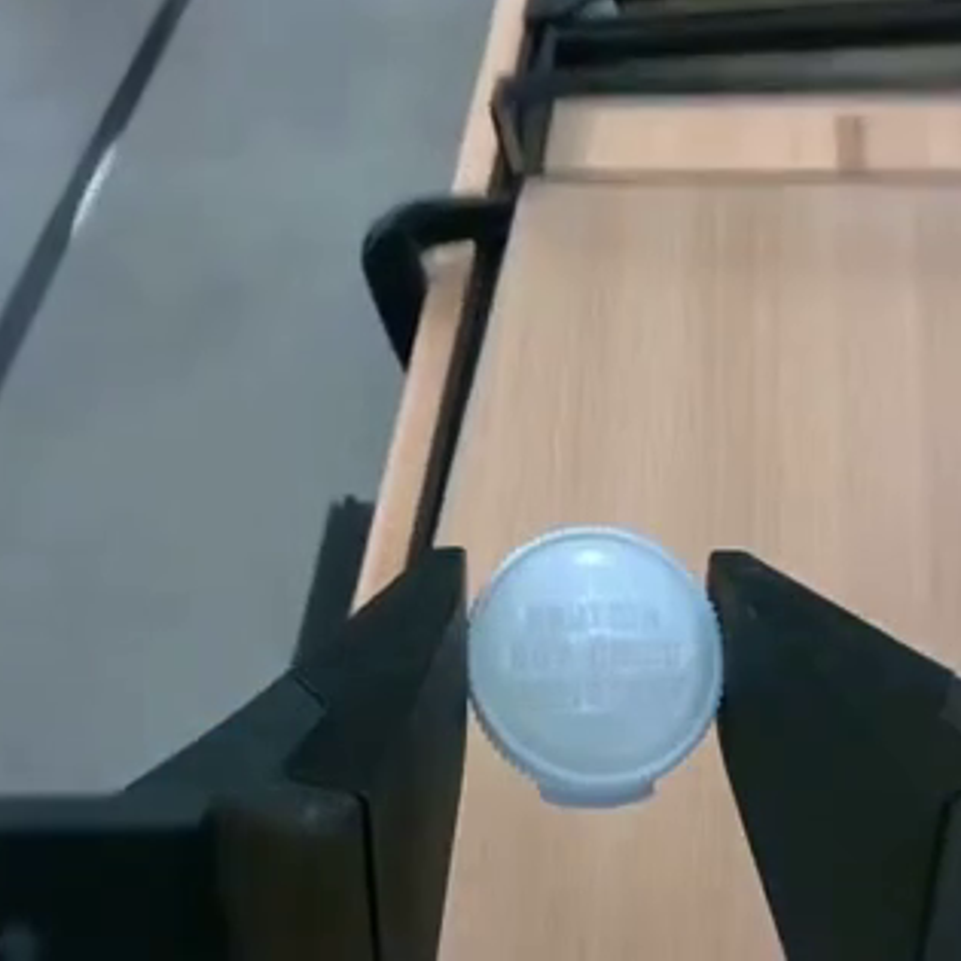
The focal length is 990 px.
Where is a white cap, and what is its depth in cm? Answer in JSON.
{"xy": [596, 639], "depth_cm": 9.7}
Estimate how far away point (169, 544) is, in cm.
141.7
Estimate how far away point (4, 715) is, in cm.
131.4
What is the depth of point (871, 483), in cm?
20.9
